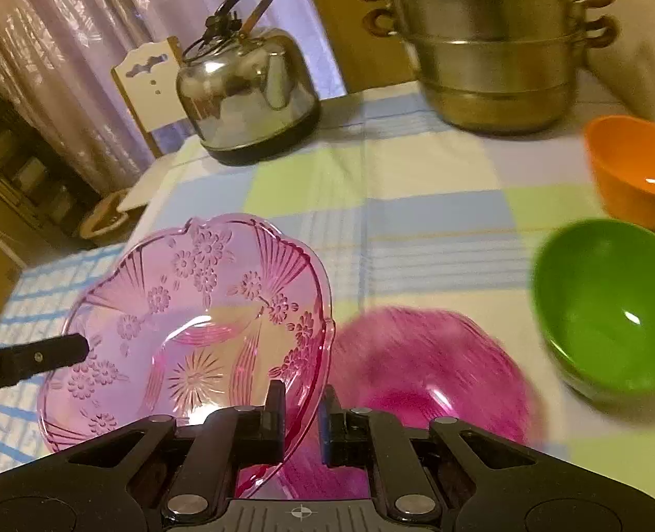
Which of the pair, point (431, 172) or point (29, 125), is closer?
point (431, 172)

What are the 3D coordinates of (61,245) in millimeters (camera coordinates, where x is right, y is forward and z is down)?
(-1528, 1862, -148)

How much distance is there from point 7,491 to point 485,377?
0.885 ft

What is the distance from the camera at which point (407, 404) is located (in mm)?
285

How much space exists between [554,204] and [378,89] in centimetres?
44.2

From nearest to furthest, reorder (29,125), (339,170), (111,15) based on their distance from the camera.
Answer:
(339,170) → (111,15) → (29,125)

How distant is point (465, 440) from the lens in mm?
80

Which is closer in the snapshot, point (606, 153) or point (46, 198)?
point (606, 153)

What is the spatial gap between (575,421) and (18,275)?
1.936 m

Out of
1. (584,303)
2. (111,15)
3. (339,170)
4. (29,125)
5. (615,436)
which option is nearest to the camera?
(615,436)

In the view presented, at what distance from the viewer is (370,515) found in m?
0.052

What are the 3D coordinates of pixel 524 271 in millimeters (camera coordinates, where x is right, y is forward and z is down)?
(191, 341, 2)

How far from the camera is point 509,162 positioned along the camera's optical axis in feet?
1.481

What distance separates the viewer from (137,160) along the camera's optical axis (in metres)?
1.856

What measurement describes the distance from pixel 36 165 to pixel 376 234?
7.640ft

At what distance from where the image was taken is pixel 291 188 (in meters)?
0.547

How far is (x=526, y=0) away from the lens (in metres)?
0.330

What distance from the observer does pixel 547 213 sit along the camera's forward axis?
379 millimetres

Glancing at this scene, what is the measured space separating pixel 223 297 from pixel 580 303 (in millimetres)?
280

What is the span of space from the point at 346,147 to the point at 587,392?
0.478 meters

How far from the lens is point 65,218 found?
6.384ft

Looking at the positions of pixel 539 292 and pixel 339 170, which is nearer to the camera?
pixel 539 292

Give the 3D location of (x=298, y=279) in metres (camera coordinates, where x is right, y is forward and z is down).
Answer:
(-0.013, 0.172, 0.006)
